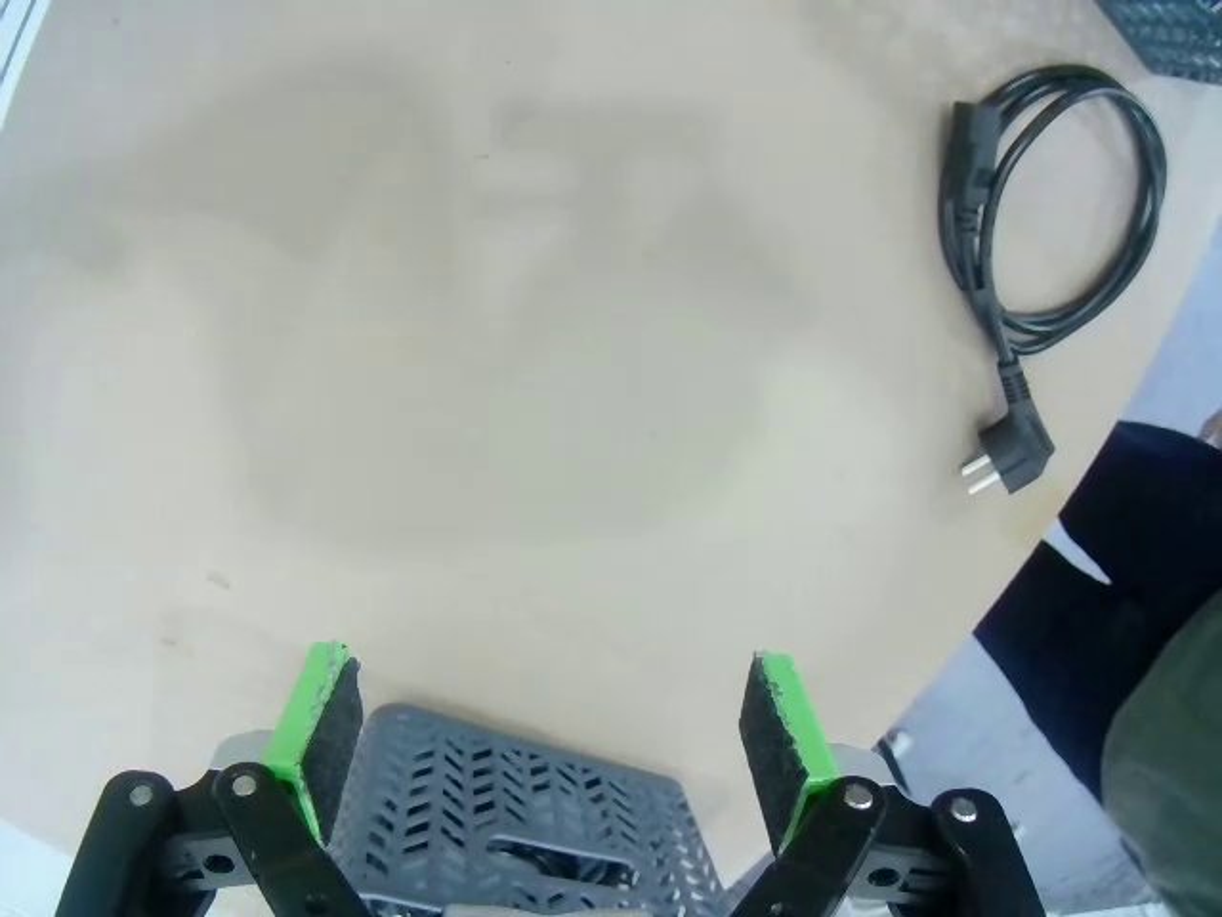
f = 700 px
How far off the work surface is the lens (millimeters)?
275

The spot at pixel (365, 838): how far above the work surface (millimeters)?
95

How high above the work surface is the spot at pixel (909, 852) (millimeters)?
229

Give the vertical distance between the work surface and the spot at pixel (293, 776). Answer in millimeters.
203

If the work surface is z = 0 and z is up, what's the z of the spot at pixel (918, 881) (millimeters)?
232

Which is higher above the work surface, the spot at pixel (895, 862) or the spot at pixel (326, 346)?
spot at pixel (895, 862)

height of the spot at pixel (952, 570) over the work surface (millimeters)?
0

